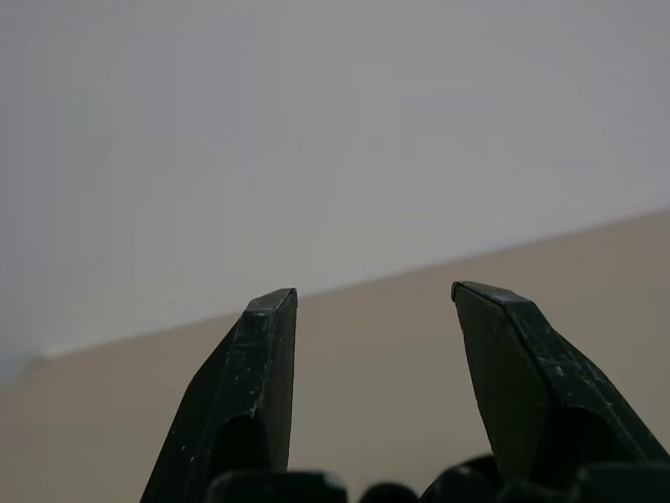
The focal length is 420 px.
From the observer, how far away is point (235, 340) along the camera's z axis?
71mm

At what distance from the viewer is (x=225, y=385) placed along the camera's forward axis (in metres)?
0.064

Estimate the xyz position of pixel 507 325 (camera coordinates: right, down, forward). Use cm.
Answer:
(3.1, 1.3, 7.4)

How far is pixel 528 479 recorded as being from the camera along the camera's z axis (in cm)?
6.9

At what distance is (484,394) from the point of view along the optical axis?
0.085m

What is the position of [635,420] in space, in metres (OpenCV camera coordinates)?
(0.045, 0.025, 0.061)

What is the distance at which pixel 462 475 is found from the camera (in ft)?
0.177

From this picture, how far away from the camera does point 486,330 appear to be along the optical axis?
8.4 centimetres

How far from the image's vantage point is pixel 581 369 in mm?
64

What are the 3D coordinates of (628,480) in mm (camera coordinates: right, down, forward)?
(37, 29, 51)

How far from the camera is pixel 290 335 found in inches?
3.52

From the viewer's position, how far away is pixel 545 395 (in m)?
0.063
